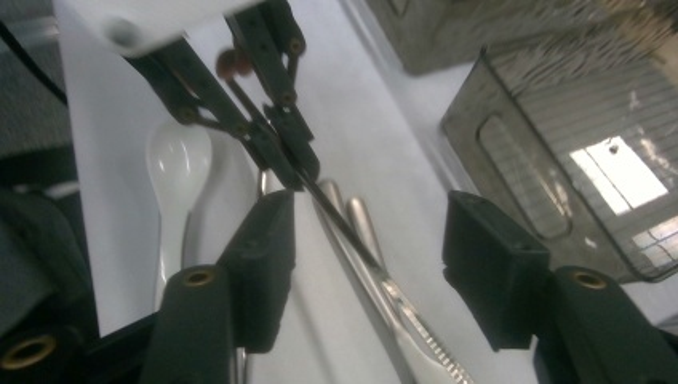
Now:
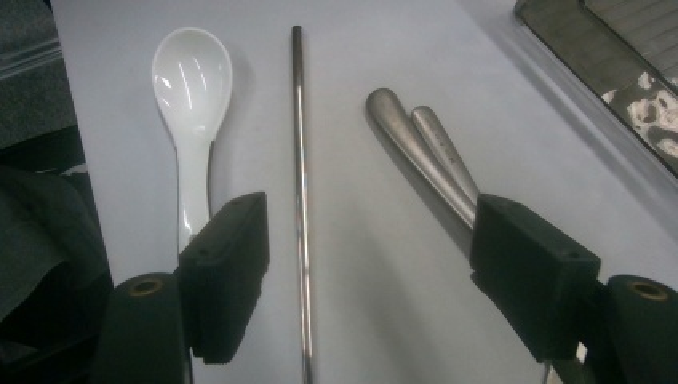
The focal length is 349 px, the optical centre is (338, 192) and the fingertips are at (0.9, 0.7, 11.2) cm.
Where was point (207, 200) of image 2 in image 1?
[181, 257]
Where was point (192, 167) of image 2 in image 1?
[172, 230]
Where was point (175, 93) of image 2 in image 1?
[163, 169]
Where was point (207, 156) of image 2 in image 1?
[184, 222]
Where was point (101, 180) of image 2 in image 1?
[95, 229]
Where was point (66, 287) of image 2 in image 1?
[49, 307]
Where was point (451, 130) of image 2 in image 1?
[375, 218]
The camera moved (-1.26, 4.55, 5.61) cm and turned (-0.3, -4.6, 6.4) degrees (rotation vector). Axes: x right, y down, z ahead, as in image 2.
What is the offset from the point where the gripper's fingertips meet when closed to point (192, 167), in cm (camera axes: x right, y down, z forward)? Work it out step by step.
In image 1: (172, 230)
Lens distortion: small
With the camera's turn undone = (172, 230) rotated by (0.3, 4.6, -6.4) degrees = (210, 243)
Shift in y = 243 - 167 = 76 px
Pixels from centre = 243 - 192 = 51 px
Depth = (focal length · move down - pixels from centre · move ahead) / shift = (349 · 4.55 - 51 · 5.61) / 76 = (1587.95 - 286.11) / 76 = 1301.84 / 76 = 17.1 cm
Right of the camera = (x - centre x) · depth / focal length = (192 - 338) · 17.1 / 349 = -7.2 cm
Down from the camera = (y - centre y) · depth / focal length = (167 - 192) · 17.1 / 349 = -1.2 cm
Offset = (right, down, depth) - fingertips = (-7.2, -1.2, 17.1) - (0.9, 0.7, 11.2) = (-8.1, -1.9, 5.9) cm
Would closing now pinch that exact spot? no
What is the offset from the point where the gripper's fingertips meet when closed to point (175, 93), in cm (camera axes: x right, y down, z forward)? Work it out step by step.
In image 1: (163, 169)
Lens distortion: small
With the camera's turn undone = (163, 169) rotated by (0.3, 4.6, -6.4) degrees = (195, 185)
Shift in y = 185 - 93 = 92 px
Pixels from centre = 185 - 192 = -7 px
Depth = (focal length · move down - pixels from centre · move ahead) / shift = (349 · 4.55 - (-7) · 5.61) / 92 = (1587.95 - (-39.27)) / 92 = 1627.22 / 92 = 17.7 cm
Right of the camera = (x - centre x) · depth / focal length = (175 - 338) · 17.7 / 349 = -8.3 cm
Down from the camera = (y - centre y) · depth / focal length = (93 - 192) · 17.7 / 349 = -5.0 cm
Offset = (right, down, depth) - fingertips = (-8.3, -5.0, 17.7) - (0.9, 0.7, 11.2) = (-9.2, -5.7, 6.5) cm
Would closing now pinch that exact spot? no
